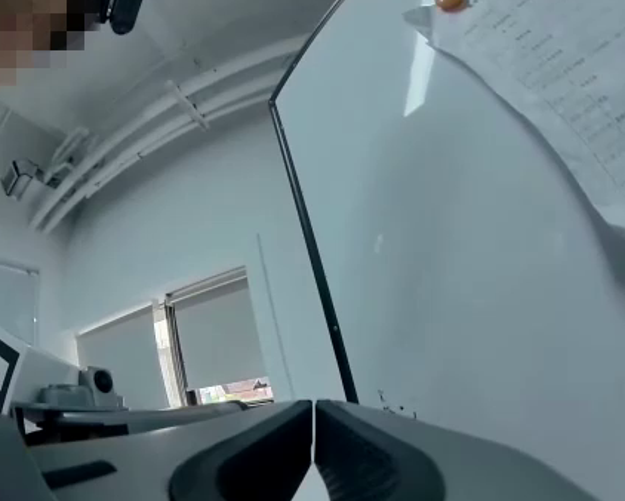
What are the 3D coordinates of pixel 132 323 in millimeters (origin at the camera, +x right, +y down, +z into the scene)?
(-1405, 513, 1393)

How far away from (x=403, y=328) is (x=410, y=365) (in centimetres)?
3.7

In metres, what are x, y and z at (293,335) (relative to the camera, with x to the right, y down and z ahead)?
(-0.091, 0.414, 1.034)

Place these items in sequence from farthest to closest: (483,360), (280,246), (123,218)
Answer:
1. (123,218)
2. (280,246)
3. (483,360)

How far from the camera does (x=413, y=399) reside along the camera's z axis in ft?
0.568

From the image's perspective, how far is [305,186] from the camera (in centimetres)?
32.8

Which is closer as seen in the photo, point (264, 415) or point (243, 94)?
point (264, 415)

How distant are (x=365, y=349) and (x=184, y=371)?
5.039 ft

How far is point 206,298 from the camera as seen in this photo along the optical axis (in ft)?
4.426

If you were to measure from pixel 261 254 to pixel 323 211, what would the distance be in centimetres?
97.2

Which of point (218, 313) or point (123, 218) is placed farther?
point (123, 218)

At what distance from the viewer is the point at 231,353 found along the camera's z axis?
3.966 feet

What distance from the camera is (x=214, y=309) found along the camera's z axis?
131.6 centimetres

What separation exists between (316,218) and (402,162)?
135 millimetres

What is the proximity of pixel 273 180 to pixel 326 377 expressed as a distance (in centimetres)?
115.4

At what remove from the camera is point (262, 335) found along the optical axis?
3.482 ft

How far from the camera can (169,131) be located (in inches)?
54.44

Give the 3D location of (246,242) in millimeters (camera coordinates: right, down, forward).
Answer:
(-378, -53, 1273)

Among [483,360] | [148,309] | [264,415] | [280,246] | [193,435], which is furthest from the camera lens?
[148,309]

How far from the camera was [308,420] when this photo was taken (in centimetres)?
8.6

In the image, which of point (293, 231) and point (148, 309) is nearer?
point (293, 231)

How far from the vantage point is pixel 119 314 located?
140.2 centimetres

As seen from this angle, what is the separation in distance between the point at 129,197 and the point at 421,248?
7.494 ft
